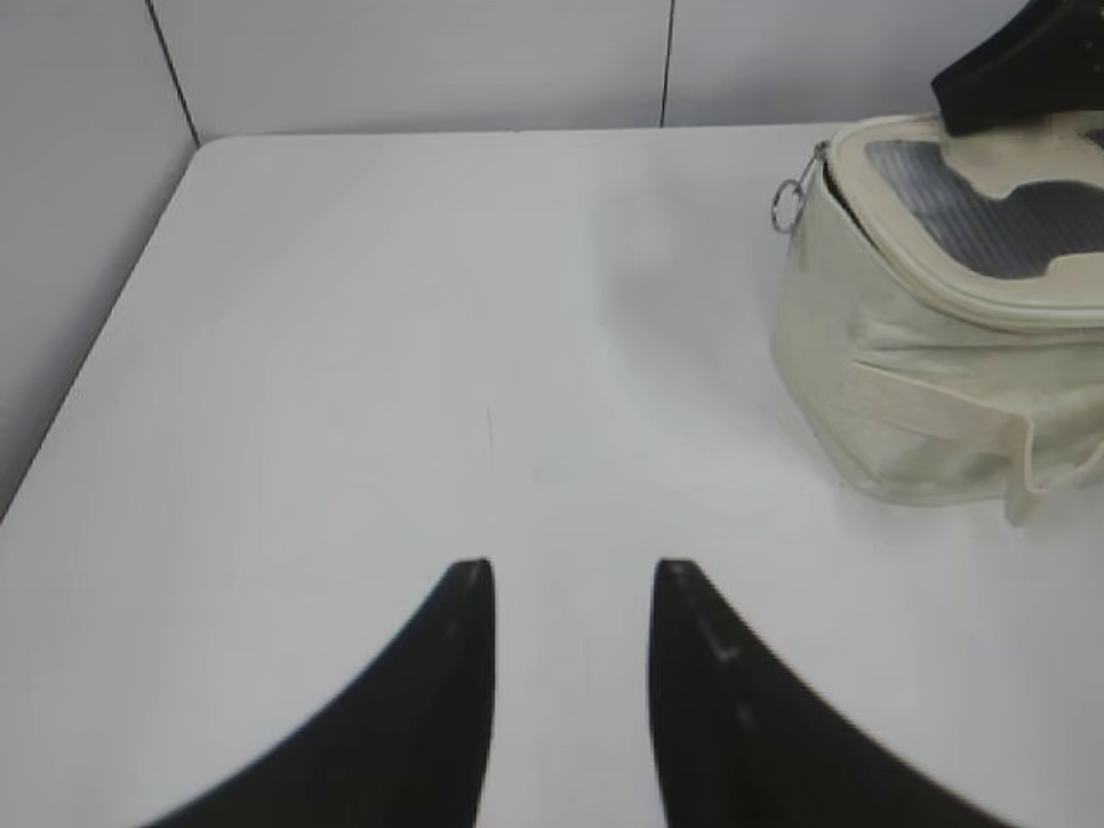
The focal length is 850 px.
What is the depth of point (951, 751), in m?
0.353
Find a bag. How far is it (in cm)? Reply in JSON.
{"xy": [940, 328], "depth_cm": 37.1}
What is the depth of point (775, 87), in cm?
73.9
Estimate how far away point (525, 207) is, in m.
0.642
